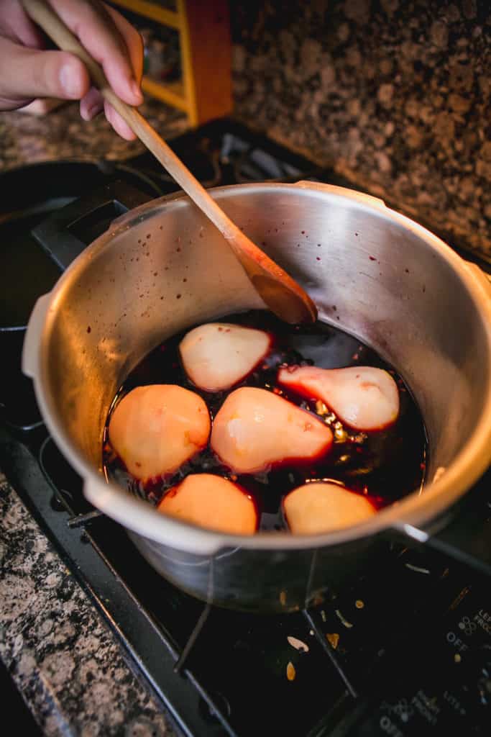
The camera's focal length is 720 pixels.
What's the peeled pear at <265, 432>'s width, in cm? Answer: 5.5 cm
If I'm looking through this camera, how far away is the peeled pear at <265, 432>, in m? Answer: 0.501 m
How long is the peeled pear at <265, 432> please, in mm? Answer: 83 mm
